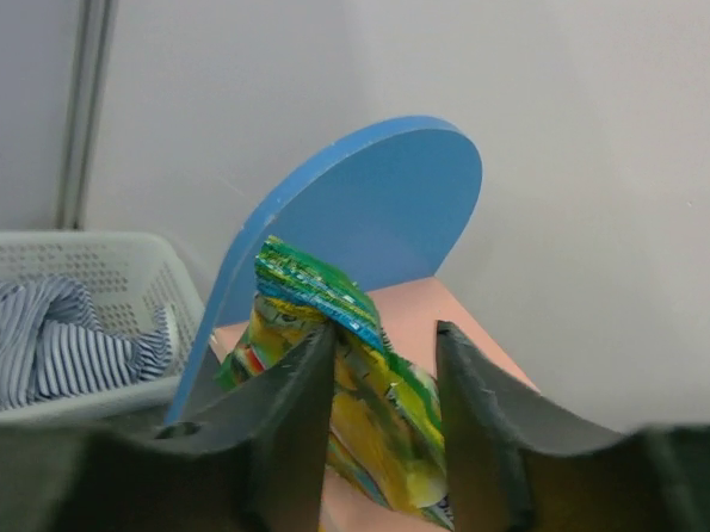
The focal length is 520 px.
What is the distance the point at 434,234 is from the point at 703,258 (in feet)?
0.996

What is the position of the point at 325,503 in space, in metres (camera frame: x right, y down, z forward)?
(-0.014, 0.111, 0.240)

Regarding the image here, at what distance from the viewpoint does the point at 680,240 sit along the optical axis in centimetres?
48.3

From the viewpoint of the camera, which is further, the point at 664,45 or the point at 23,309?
the point at 23,309

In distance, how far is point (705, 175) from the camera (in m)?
0.456

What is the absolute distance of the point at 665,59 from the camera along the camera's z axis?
441 mm

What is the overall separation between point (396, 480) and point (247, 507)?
112 mm

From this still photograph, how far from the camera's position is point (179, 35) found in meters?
0.657

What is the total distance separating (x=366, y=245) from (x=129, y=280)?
0.575m

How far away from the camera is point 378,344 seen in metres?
0.137

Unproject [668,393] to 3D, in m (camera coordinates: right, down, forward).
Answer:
(0.346, 0.140, 0.541)

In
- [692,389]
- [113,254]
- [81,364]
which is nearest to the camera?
[692,389]

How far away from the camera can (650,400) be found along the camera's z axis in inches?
21.77

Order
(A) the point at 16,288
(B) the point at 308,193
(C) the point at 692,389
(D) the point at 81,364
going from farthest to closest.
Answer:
(A) the point at 16,288
(D) the point at 81,364
(C) the point at 692,389
(B) the point at 308,193

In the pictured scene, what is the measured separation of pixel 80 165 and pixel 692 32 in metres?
0.808

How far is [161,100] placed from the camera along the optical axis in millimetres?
707

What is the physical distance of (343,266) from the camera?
0.327 meters

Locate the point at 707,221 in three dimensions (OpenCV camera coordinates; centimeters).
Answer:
(33.6, -4.3, 46.8)

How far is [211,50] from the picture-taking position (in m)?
0.645

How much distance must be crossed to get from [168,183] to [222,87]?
0.582 ft

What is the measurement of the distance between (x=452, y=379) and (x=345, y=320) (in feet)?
0.124

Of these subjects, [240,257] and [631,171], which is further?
[631,171]

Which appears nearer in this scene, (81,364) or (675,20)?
(675,20)
